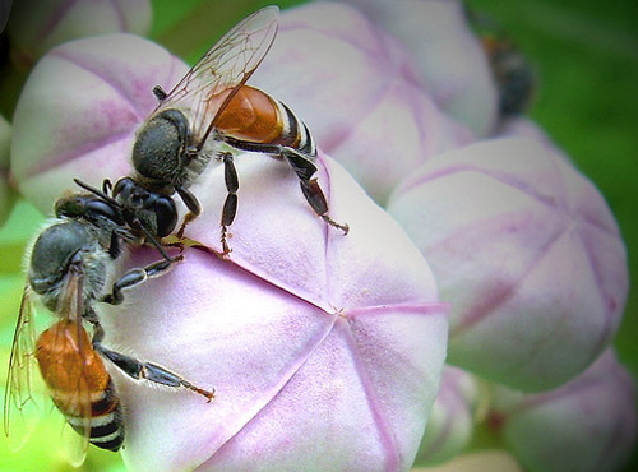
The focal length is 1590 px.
straight-line distance the pink flower bud @ x=518, y=260 to the insect on flower @ x=218, y=129: 15 millimeters
straight-line distance point x=476, y=191 to point x=536, y=355: 7 millimeters
straight-line distance point x=370, y=5 to point x=465, y=59: 6 millimeters
deeper of the insect on flower @ x=218, y=129 and point x=465, y=59: point x=465, y=59
the pink flower bud @ x=518, y=260 camera depth: 64 millimeters
point x=370, y=5 camera range: 78 millimeters
